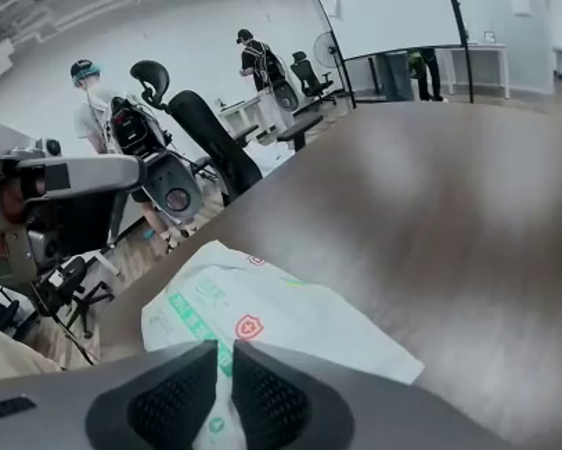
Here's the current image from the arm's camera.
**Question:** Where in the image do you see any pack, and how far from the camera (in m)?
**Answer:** (263, 315), 0.12 m

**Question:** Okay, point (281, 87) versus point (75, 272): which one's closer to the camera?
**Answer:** Point (75, 272).

